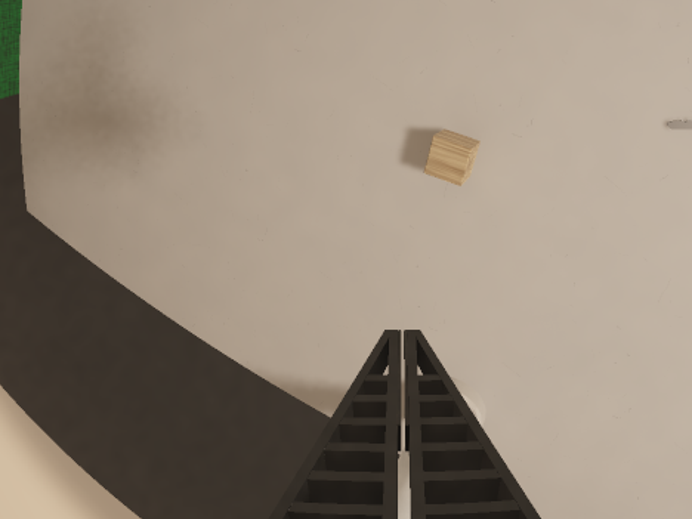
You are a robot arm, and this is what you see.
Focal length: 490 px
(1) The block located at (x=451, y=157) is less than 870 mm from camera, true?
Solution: Yes.
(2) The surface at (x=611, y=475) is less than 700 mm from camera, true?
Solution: Yes.
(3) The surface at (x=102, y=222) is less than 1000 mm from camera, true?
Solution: Yes.
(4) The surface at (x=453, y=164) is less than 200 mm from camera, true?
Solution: No.
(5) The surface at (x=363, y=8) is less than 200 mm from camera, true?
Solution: No.
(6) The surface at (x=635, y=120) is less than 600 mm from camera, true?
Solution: Yes.
